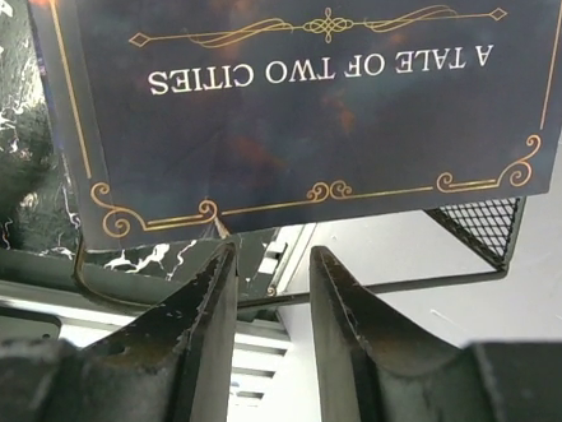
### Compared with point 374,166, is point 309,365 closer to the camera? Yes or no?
No.

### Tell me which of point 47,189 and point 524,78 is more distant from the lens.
Point 47,189.

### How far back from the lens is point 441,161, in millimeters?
149 millimetres.

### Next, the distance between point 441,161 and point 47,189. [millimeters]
321 millimetres.

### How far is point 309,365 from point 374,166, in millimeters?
378 millimetres.

